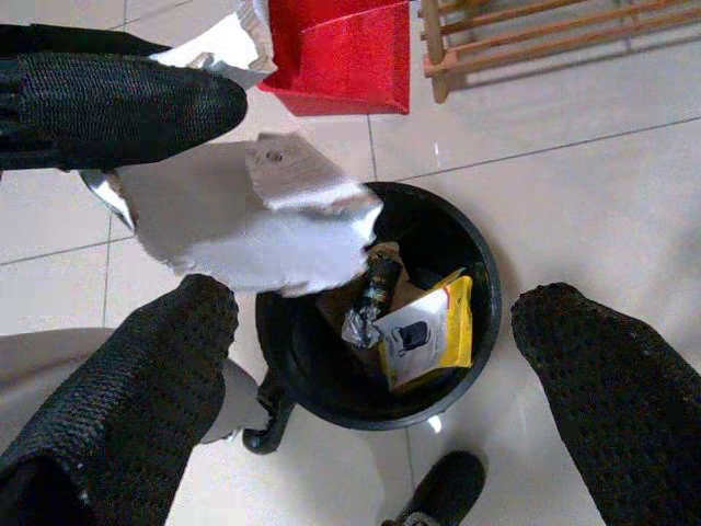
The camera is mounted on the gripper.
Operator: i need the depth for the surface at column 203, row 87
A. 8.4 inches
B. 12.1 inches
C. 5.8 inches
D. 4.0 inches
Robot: C. 5.8 inches
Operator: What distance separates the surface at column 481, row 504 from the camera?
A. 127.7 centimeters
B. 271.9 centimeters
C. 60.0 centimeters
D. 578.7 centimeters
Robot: C. 60.0 centimeters
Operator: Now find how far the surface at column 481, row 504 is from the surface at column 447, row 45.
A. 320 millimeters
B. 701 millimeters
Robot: B. 701 millimeters
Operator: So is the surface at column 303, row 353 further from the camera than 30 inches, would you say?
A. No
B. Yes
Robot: A. No
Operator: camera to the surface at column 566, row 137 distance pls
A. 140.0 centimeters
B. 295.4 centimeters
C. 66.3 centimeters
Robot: C. 66.3 centimeters
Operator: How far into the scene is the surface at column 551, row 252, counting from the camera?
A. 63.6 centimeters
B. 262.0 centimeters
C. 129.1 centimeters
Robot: A. 63.6 centimeters
